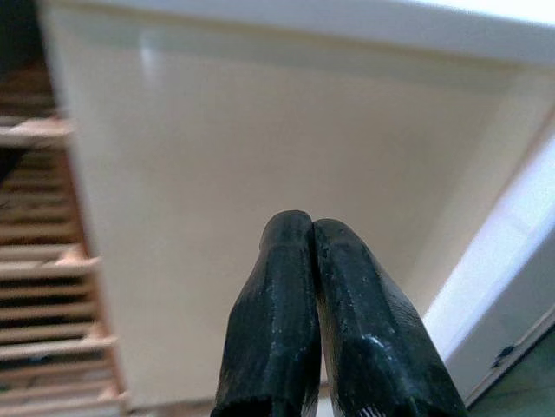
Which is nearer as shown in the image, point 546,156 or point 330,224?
point 330,224

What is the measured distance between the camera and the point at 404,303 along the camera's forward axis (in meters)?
0.06

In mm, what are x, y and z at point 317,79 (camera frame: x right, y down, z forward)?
(37, -113, 319)

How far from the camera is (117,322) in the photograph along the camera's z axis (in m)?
0.48

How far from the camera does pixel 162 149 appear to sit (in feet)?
1.08

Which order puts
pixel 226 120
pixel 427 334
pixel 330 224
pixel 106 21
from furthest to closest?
pixel 226 120, pixel 106 21, pixel 330 224, pixel 427 334

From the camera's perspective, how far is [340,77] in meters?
0.32

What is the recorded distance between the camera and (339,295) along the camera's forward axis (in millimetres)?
64

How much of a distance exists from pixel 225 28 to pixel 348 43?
104 mm

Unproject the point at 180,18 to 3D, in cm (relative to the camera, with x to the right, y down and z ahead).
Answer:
(-7.1, -13.8, 26.0)

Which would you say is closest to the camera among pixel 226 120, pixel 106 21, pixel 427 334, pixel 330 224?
pixel 427 334

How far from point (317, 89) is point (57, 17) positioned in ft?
0.69

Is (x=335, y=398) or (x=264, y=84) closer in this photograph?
(x=335, y=398)

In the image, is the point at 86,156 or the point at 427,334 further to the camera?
the point at 86,156

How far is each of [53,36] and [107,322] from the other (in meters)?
0.37

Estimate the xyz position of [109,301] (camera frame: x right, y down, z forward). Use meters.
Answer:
(-0.213, 0.123, 0.446)

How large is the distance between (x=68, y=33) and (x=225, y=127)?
13.8 cm

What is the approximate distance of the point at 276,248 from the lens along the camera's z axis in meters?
0.08

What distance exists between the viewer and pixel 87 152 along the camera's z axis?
315 mm

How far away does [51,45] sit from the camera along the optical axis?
261mm

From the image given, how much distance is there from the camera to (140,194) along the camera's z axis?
353 mm

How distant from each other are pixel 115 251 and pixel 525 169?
472 millimetres

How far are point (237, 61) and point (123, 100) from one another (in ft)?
0.33
